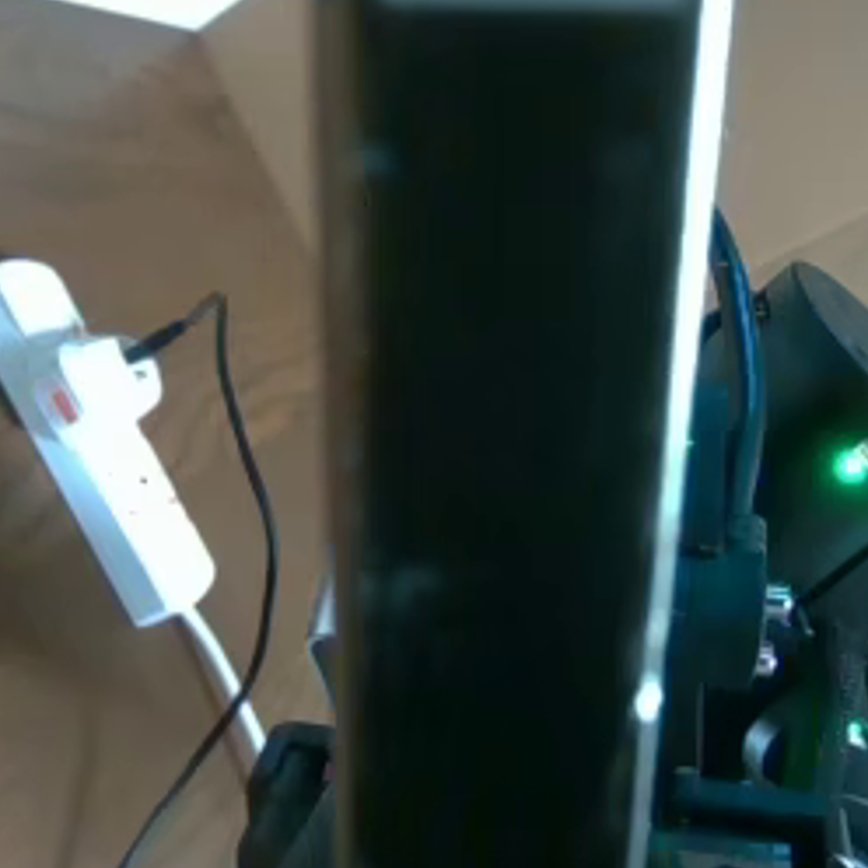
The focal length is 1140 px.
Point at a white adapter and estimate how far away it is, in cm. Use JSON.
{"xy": [82, 393], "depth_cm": 56.9}
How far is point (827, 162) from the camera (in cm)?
84.9
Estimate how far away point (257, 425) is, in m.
0.800
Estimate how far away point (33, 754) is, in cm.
50.6
